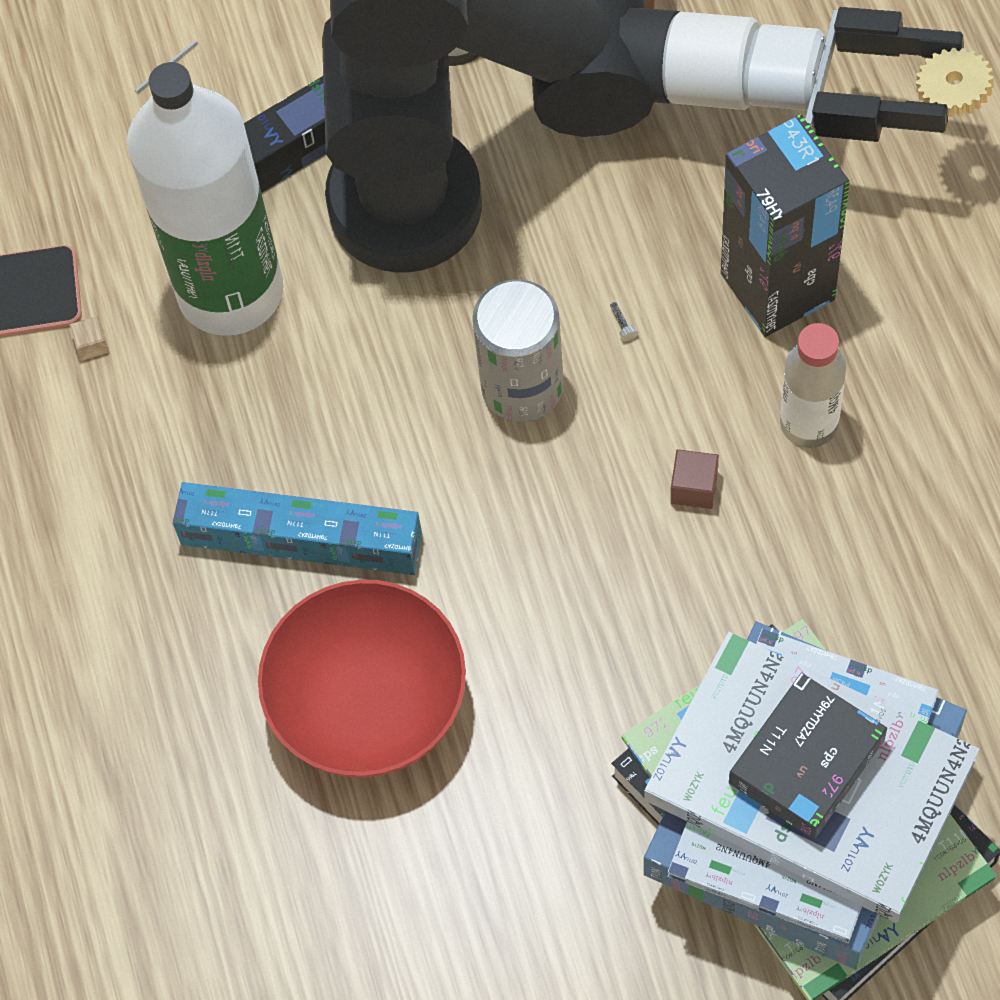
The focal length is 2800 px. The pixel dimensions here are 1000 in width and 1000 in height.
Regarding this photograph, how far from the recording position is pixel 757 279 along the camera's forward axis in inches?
85.83

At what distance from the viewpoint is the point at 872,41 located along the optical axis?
2.212 metres

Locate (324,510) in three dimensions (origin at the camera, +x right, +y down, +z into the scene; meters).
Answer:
(-0.135, 0.008, 2.150)

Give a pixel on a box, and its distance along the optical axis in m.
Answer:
[783,224], 2.083 m

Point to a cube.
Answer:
[694, 479]

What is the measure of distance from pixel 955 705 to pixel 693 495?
0.905 feet

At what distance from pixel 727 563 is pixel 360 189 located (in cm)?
42.1

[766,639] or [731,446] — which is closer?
[766,639]

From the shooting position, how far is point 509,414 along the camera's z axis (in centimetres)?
220.8

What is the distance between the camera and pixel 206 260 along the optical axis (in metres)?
2.153

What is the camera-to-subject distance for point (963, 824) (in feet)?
6.684

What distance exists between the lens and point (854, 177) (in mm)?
2297

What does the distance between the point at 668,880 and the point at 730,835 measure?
0.241ft

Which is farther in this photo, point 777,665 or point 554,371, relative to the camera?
point 554,371

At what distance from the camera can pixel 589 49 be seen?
7.185 ft

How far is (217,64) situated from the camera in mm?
2373

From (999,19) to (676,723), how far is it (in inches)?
27.45

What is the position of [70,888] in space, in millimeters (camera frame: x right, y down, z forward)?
(-319, 289, 2083)

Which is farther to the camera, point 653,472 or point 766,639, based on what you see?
point 653,472
